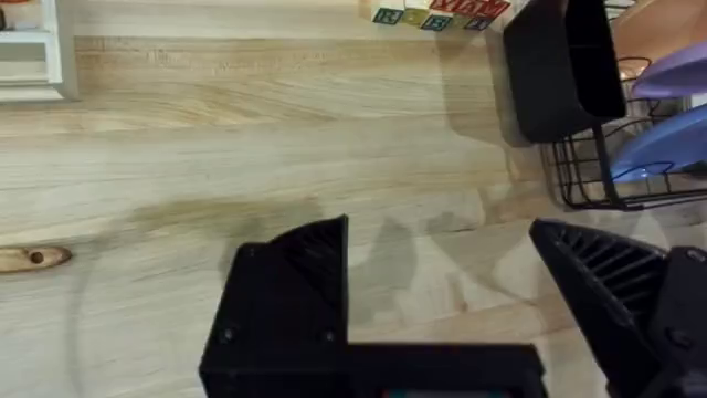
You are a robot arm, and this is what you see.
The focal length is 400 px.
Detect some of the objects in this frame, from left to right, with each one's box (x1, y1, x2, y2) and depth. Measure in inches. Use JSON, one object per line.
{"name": "wooden handle", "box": [0, 248, 72, 273], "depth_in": 12.9}
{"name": "wooden letter block", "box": [403, 9, 430, 27], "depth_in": 18.2}
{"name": "wooden letter block", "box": [421, 13, 453, 31], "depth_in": 18.6}
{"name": "wooden letter block", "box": [451, 14, 472, 29], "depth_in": 19.0}
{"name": "wooden letter block", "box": [464, 17, 494, 31], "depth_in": 19.4}
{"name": "black utensil holder", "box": [504, 0, 625, 143], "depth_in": 15.0}
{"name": "black dish rack", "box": [542, 98, 707, 211], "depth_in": 20.3}
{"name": "blue plate", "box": [611, 104, 707, 182], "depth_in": 19.1}
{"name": "purple plate", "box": [632, 42, 707, 98], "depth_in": 17.0}

